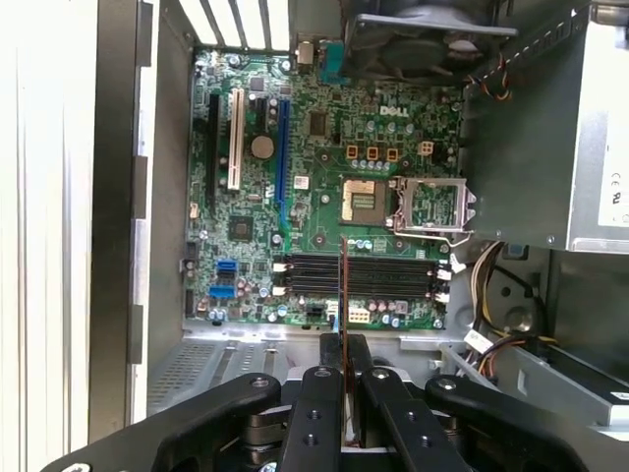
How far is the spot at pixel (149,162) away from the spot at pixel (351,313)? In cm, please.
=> 22.4
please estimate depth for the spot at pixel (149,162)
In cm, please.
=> 19.8
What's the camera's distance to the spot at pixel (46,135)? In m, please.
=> 0.351
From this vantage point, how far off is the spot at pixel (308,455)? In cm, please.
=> 7.7
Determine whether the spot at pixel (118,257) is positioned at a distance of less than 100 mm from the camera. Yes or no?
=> No.
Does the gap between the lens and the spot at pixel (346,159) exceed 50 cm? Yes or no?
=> No.
